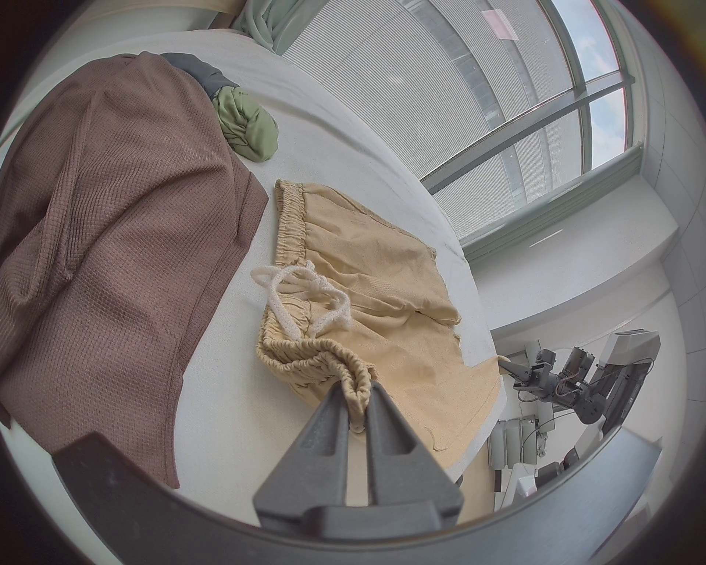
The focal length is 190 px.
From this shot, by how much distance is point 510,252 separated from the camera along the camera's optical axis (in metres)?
1.651

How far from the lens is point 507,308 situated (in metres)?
1.596

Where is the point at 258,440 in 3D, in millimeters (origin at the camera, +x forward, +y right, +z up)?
(105, -69, -115)

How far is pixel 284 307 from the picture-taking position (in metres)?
0.133

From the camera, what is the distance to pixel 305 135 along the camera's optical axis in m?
0.318

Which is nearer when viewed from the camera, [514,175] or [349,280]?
[349,280]

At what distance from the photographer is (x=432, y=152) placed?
1134 millimetres

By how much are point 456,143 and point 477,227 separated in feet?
2.874

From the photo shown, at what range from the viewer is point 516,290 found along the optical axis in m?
1.562

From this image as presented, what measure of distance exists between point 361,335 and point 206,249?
0.161m

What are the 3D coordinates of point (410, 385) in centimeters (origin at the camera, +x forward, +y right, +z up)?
(22.7, 7.7, -13.6)

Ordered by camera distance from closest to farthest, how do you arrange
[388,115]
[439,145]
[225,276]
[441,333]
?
1. [225,276]
2. [441,333]
3. [388,115]
4. [439,145]

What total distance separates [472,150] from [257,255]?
62.71 inches

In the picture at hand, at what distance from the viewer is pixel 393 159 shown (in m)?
0.847

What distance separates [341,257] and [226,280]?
0.119 meters

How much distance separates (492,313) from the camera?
66.86 inches

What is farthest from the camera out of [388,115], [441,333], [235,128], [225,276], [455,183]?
[455,183]

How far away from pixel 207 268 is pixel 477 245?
2.110 metres

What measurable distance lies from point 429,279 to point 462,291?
38.3cm

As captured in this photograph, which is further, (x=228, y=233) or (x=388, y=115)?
(x=388, y=115)

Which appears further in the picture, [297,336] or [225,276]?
[225,276]

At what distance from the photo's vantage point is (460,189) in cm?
129.5

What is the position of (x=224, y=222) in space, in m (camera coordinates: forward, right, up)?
(0.142, -0.112, 0.053)
